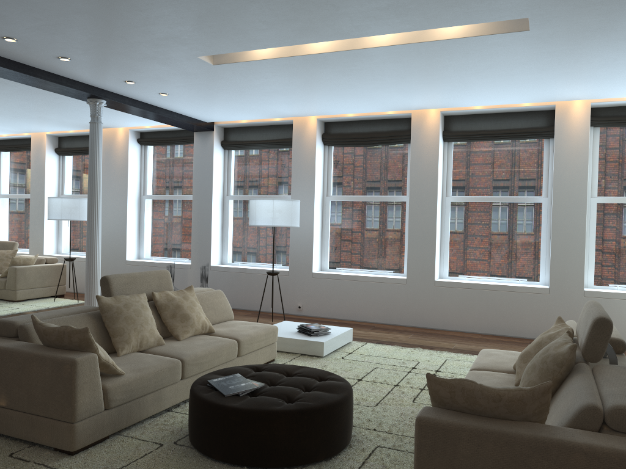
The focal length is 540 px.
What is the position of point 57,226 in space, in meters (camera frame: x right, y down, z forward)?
(-5.06, -0.15, 10.73)

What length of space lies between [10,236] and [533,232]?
398 inches

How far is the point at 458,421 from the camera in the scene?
2272 millimetres

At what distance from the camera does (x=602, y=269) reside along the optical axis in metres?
6.95

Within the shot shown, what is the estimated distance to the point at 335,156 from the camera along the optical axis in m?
8.44

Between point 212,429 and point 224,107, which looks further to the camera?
point 224,107

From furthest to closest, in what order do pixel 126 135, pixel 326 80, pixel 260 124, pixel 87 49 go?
pixel 126 135 > pixel 260 124 > pixel 326 80 > pixel 87 49

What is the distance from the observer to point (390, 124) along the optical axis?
801 cm

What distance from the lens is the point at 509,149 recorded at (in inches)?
292

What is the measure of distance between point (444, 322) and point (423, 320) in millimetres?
286

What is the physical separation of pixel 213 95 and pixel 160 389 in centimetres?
418

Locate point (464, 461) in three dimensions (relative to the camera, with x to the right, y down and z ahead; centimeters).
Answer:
(62, 93, 223)

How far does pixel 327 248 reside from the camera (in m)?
8.46

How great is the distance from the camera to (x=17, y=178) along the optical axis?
11.3 m

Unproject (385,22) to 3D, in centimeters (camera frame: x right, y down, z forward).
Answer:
(57, -166, 424)

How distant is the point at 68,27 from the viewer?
180 inches

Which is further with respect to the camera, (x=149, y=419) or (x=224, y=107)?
(x=224, y=107)

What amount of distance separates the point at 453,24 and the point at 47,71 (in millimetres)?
4354

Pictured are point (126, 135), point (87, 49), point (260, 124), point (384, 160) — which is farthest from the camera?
point (126, 135)

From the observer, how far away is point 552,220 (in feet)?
22.6

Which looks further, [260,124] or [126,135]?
[126,135]

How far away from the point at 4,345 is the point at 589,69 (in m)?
5.53

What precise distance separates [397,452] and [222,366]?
5.81 feet
